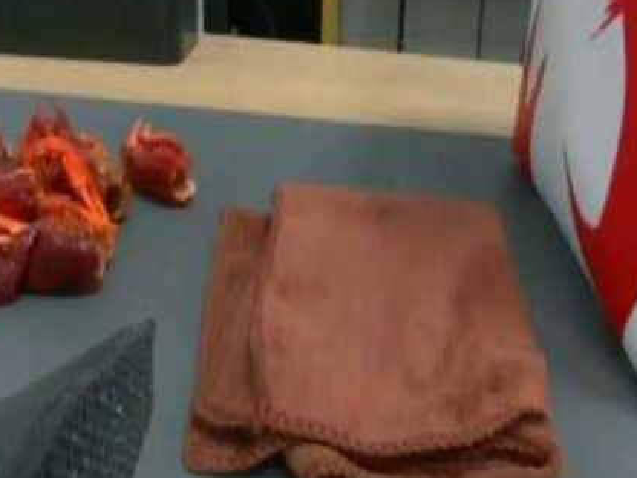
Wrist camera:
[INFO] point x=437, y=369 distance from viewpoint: 31.9 cm
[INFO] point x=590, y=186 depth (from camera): 39.9 cm
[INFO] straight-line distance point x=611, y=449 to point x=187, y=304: 22.2 cm
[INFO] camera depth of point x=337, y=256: 37.7 cm
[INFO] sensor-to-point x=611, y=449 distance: 32.4 cm
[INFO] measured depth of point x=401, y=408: 30.3 cm
